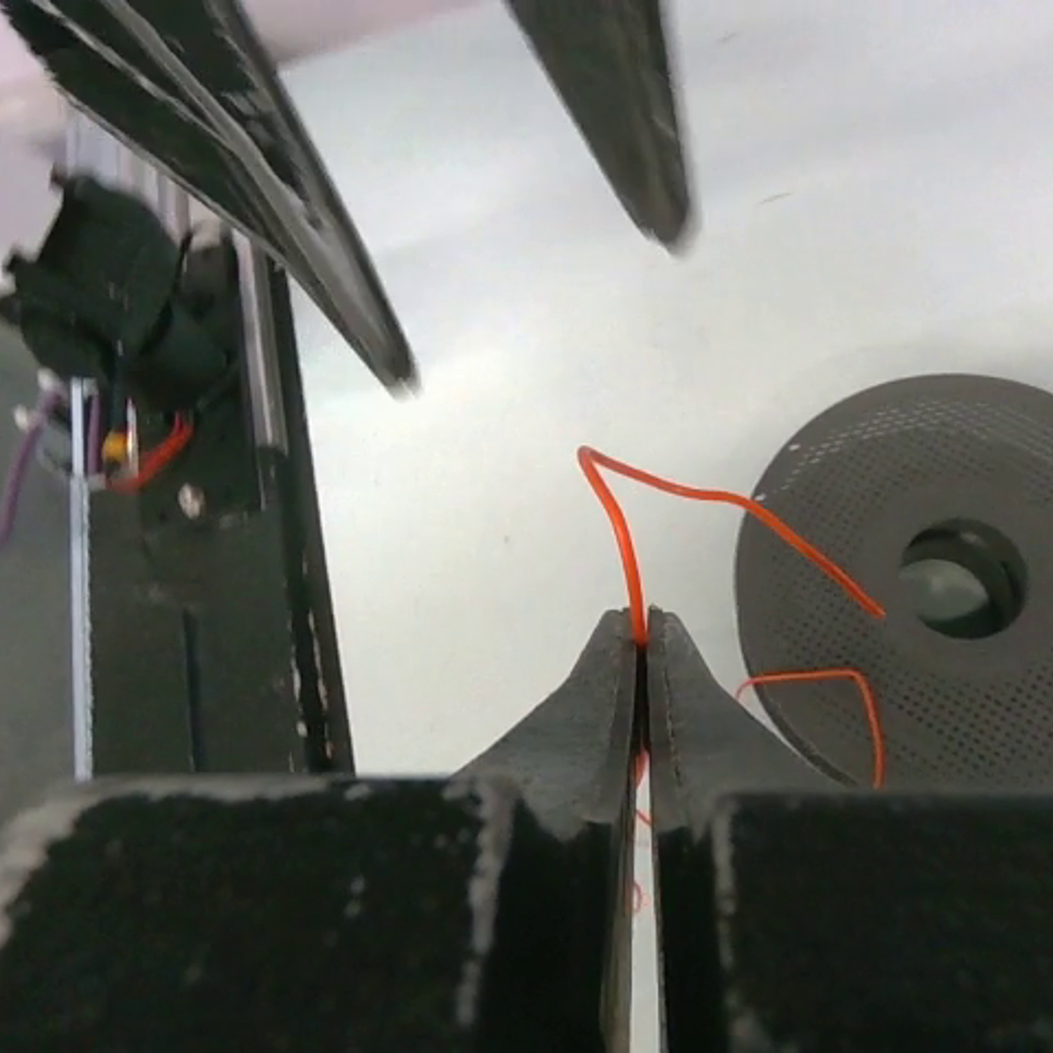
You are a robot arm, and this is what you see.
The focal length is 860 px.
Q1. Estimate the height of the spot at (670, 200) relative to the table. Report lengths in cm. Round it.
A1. Relative to the table, the height of the spot at (670, 200) is 32 cm.

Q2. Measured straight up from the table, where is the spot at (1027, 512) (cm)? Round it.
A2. Measured up from the table, the spot at (1027, 512) is at 6 cm.

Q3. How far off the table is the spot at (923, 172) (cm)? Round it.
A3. Measured up from the table, the spot at (923, 172) is at 0 cm.

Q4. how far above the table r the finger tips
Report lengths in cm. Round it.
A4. The fingertips are 29 cm off the table.

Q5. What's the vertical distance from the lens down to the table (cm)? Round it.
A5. The camera is 44 cm above the table.

